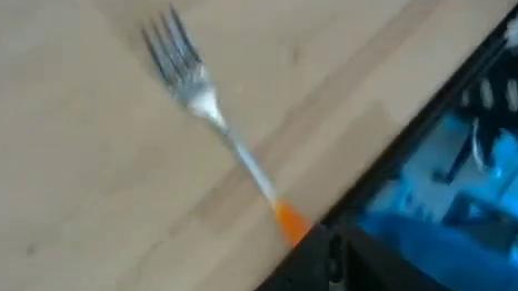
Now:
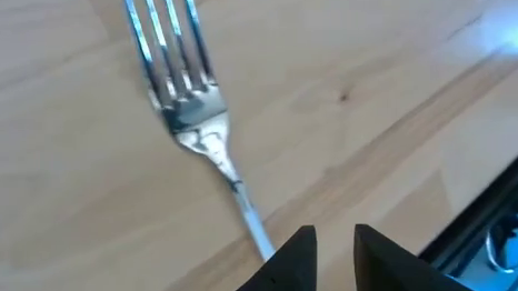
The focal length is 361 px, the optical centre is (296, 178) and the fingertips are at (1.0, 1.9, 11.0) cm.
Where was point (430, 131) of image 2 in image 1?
[368, 69]
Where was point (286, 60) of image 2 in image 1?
[249, 38]
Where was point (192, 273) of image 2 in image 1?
[208, 194]
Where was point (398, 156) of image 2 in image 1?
[344, 92]
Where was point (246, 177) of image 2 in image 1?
[232, 121]
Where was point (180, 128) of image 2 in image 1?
[185, 102]
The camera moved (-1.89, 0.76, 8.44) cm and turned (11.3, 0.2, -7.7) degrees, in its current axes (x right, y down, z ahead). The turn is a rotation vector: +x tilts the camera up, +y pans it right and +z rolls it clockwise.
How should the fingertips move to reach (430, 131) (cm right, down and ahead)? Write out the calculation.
Match in image 1: (368, 69)
Lens distortion: small
Without the rotation = (368, 69) rotated by (-11.3, -0.2, 7.7) degrees = (373, 153)
Disparity in x = 373 - 430 = -57 px
Pixels from centre = 373 - 296 = 77 px
Depth = (focal length × move right - pixels from centre × move ahead) / disparity = (361 × (-1.89) - 77 × 8.44) / (-57) = (-682.29 - 649.88) / (-57) = -1332.17 / (-57) = 23.4 cm
Right of the camera = (x - centre x) × depth / focal length = (430 - 296) × 23.4 / 361 = 8.7 cm
Down from the camera = (y - centre y) × depth / focal length = (131 - 178) × 23.4 / 361 = -3.0 cm
From the fingertips = (right, down, depth) - fingertips = (8.7, -3.0, 23.4) - (1.0, 1.9, 11.0) = (7.7, -4.9, 12.4) cm
If I closed now, would that point be between the fingertips? no
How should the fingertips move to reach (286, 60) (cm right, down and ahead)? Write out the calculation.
Match in image 1: (249, 38)
Lens distortion: small
Without the rotation = (249, 38) rotated by (-11.3, -0.2, 7.7) degrees = (264, 110)
Disparity in y = 110 - 60 = 50 px
Pixels from centre = 110 - 178 = -68 px
Depth = (focal length × move down - pixels from centre × move ahead) / disparity = (361 × 0.76 - (-68) × 8.44) / 50 = (274.36 - (-573.92)) / 50 = 848.28 / 50 = 17.0 cm
Right of the camera = (x - centre x) × depth / focal length = (286 - 296) × 17.0 / 361 = -0.5 cm
Down from the camera = (y - centre y) × depth / focal length = (60 - 178) × 17.0 / 361 = -5.6 cm
From the fingertips = (right, down, depth) - fingertips = (-0.5, -5.6, 17.0) - (1.0, 1.9, 11.0) = (-1.5, -7.5, 6.0) cm
If I closed now, would that point be between the fingertips? no
